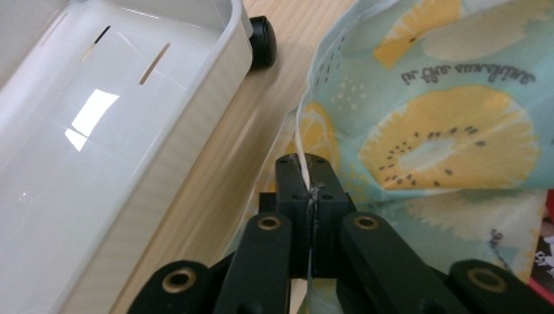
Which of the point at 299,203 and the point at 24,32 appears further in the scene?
the point at 24,32

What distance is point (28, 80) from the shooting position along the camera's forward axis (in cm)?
23.1

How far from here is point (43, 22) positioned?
241 millimetres

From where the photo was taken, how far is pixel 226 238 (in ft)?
0.59

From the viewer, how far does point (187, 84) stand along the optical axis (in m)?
0.19

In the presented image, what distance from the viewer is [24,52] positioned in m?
0.23

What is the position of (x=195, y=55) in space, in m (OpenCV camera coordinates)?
(-0.056, -0.069, 0.192)

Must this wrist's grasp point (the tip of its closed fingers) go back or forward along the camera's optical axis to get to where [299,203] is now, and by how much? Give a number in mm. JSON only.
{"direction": "back", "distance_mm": 33}

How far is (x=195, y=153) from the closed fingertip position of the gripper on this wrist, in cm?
6.9

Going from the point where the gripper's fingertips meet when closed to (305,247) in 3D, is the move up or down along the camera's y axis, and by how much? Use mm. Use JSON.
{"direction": "down", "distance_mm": 19}

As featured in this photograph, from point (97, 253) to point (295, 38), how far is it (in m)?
0.19

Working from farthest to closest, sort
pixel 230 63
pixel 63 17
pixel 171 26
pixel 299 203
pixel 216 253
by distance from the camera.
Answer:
pixel 63 17 > pixel 171 26 > pixel 216 253 > pixel 230 63 > pixel 299 203

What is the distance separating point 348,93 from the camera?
0.431ft

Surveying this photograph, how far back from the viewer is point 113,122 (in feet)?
0.64

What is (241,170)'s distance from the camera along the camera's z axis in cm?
19.6

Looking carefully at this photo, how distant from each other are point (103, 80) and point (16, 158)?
0.09 m

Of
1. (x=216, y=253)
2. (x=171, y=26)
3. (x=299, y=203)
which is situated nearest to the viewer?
(x=299, y=203)

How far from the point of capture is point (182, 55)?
19.5 cm

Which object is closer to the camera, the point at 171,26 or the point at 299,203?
the point at 299,203

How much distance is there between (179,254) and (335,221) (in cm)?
13.8

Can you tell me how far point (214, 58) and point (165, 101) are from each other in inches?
2.58

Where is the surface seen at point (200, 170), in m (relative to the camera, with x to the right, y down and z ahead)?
(-0.054, 0.010, 0.201)

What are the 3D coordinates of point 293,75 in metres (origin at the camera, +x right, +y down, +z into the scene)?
(0.012, -0.062, 0.213)

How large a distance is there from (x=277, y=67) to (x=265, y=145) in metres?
0.06

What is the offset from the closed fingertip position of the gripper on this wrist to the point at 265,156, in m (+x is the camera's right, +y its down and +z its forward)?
(-0.017, -0.008, 0.081)

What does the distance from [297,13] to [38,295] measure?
10.31 inches
